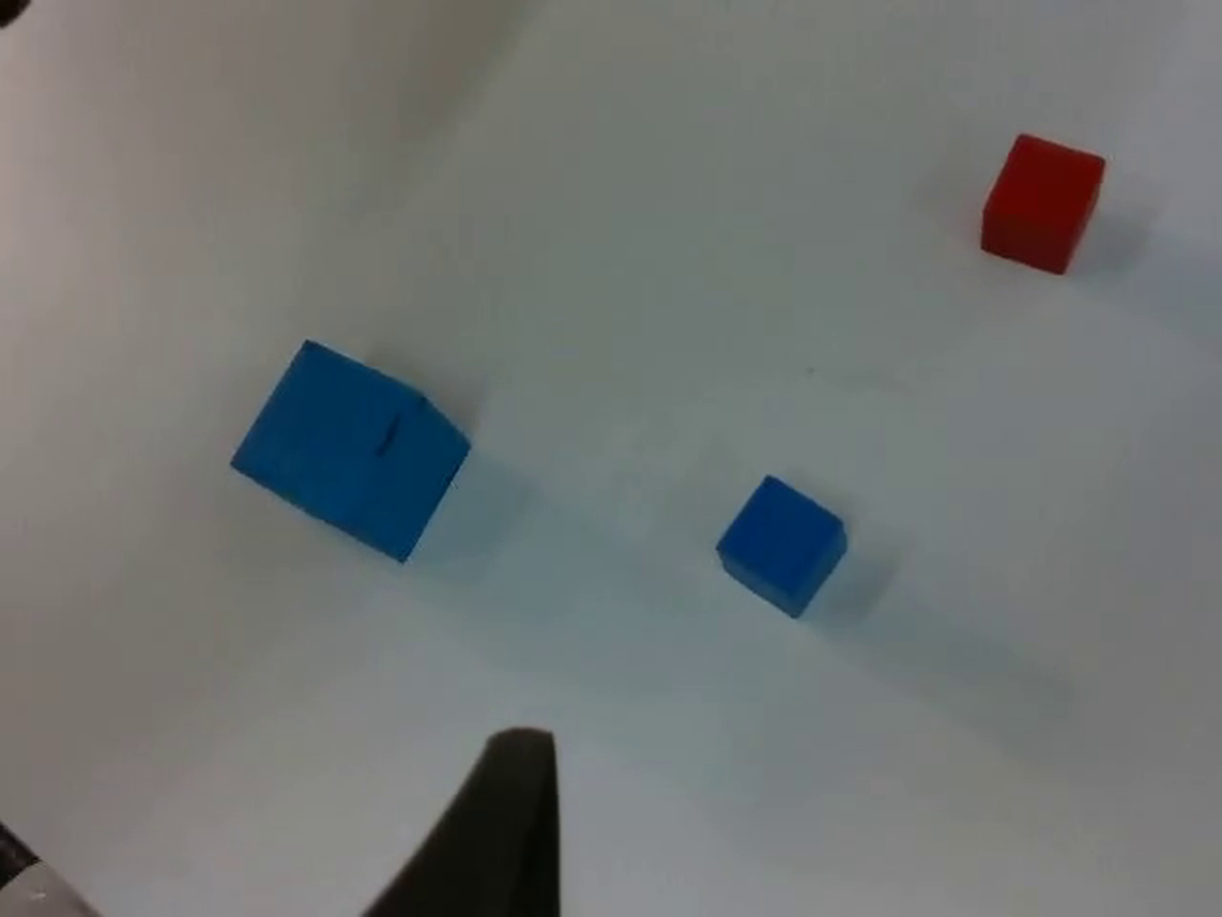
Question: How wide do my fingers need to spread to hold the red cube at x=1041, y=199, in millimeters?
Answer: Around 32 mm.

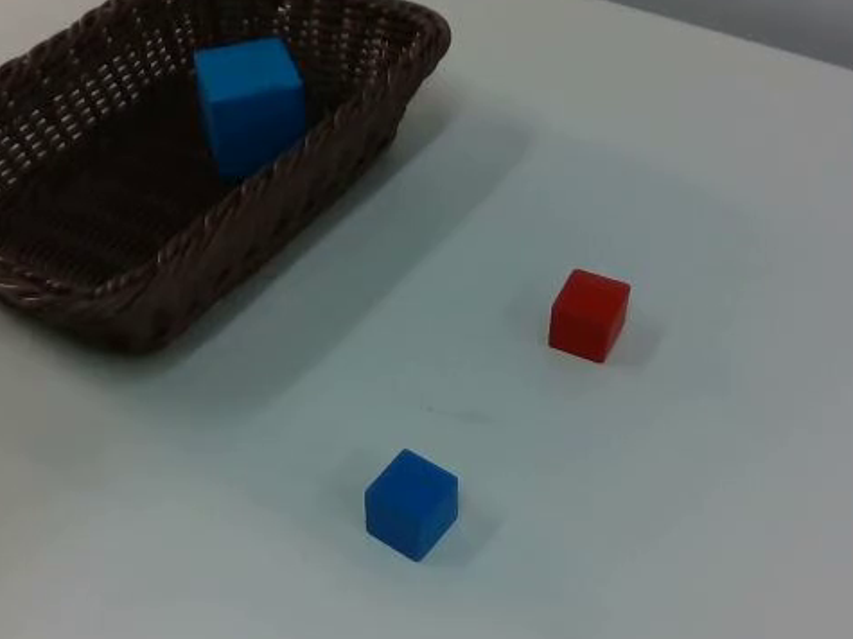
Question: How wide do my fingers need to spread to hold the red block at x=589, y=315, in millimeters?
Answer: Around 35 mm.

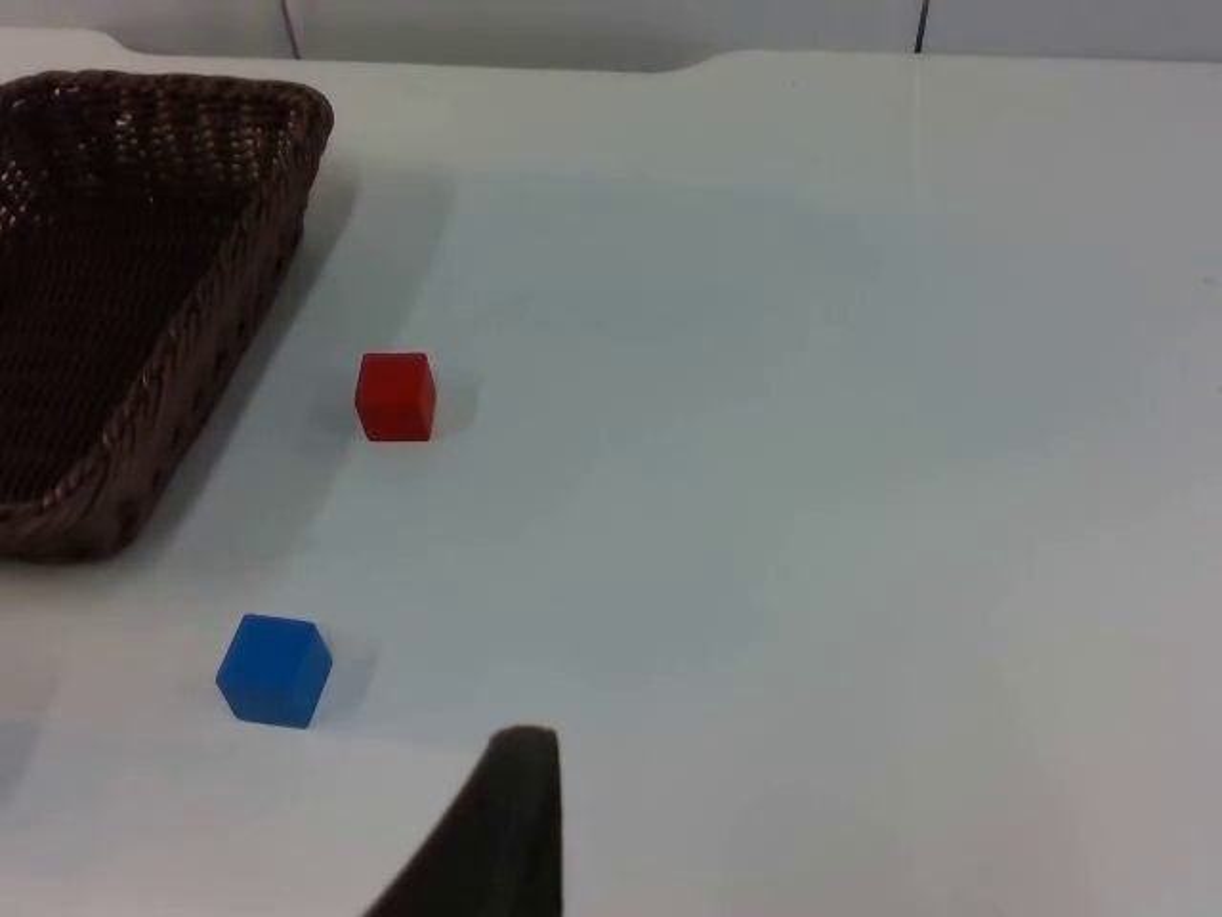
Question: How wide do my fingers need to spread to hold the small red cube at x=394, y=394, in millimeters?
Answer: Around 37 mm.

